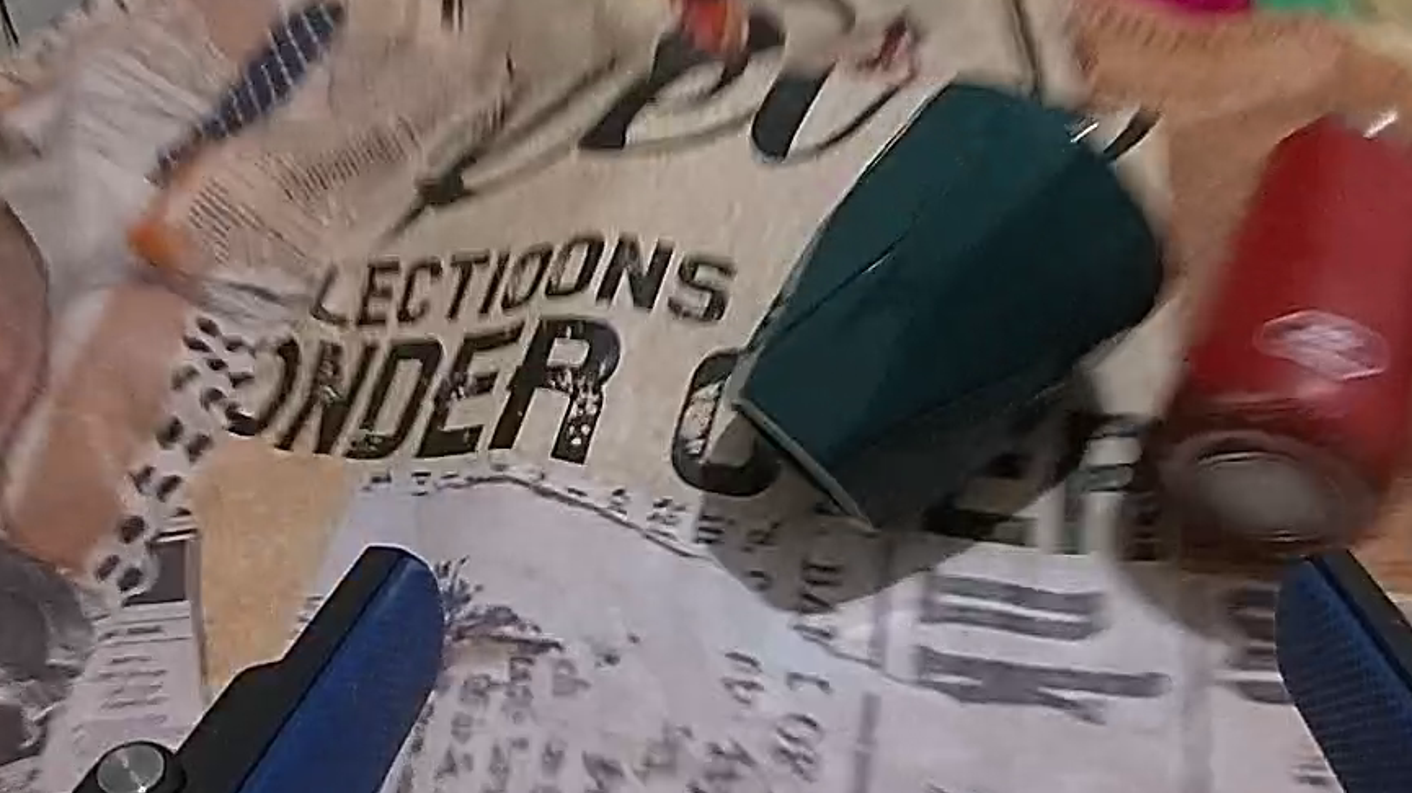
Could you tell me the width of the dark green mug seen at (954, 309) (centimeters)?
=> 6.2 centimeters.
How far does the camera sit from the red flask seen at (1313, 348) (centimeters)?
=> 19.4 centimeters.
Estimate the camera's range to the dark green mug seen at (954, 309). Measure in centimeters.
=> 19.4 centimeters.
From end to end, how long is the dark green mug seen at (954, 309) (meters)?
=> 0.089 meters.
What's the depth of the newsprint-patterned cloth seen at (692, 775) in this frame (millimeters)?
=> 183 millimeters.
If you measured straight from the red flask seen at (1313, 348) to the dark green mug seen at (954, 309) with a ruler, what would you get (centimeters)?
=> 7.7 centimeters.
